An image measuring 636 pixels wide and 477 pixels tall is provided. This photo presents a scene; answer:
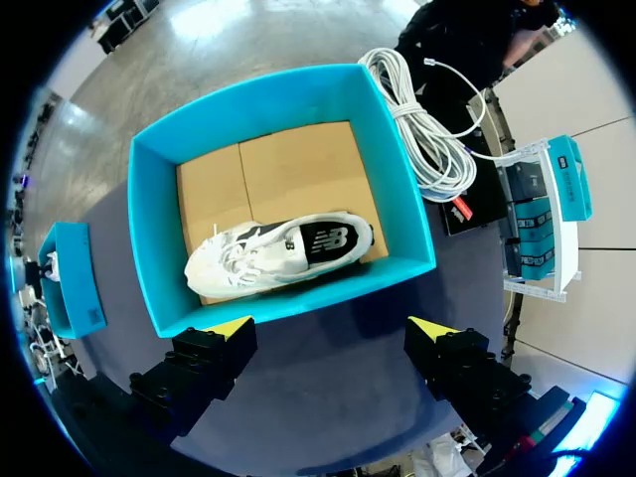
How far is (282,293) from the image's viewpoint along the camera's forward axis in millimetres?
289

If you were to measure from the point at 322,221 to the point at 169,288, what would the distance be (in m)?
0.255

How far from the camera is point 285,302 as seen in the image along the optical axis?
0.774 ft

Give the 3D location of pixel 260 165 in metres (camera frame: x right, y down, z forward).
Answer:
(-0.125, -0.139, 0.335)

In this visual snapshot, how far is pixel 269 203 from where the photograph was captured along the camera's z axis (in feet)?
1.110

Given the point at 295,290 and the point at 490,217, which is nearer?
the point at 295,290

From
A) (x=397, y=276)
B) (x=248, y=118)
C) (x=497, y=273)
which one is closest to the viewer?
(x=397, y=276)

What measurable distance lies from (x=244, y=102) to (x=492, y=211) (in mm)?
535

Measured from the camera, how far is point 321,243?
0.304m

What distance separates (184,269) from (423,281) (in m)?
0.443

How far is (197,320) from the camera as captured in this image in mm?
233

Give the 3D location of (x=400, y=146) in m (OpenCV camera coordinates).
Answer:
(0.083, -0.118, 0.223)

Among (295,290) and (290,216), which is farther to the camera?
(290,216)

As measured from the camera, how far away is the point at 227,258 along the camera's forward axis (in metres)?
0.252

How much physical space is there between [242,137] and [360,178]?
0.743 ft

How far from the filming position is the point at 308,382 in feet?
1.141

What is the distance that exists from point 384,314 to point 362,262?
0.108m

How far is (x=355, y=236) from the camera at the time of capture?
29.9cm

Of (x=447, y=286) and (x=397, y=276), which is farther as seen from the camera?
(x=447, y=286)

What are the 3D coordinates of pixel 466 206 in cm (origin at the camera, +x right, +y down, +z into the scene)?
(27.9, -7.9, 36.5)

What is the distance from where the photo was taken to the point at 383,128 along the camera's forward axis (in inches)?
9.50

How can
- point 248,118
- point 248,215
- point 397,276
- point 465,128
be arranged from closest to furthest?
1. point 397,276
2. point 248,118
3. point 248,215
4. point 465,128

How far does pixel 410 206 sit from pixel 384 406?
17.36 inches
